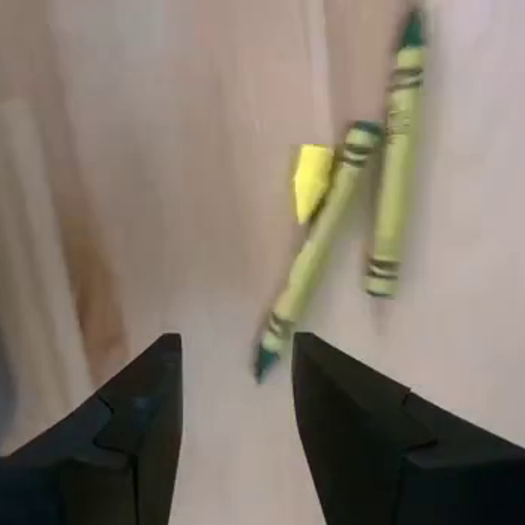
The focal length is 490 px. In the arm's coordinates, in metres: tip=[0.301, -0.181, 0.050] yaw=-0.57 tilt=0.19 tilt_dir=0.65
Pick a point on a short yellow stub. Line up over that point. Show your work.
Short yellow stub: at (311, 177)
Where the gripper would land: (216, 302)
Error right in the image ≈ 0.029 m
Error up in the image ≈ 0.041 m
Image right, in the arm's axes = (cos(yaw), sin(yaw)) = (cos(-0.57), sin(-0.57)) = (0.842, -0.540)
Image up, in the arm's axes = (-sin(yaw), cos(yaw)) = (0.540, 0.842)
Move = error right · image right + error up · image up = 0.029 · (0.842, -0.540) + 0.041 · (0.540, 0.842) = (0.047, 0.019) m
Goal = tip + move = (0.301, -0.181) + (0.047, 0.019) = (0.348, -0.162) m
Distance to move = √(0.047² + 0.019²) = 0.051 m
Lined up to begin with (within 0.02 m)? 0.051 ≥ 0.02, so no
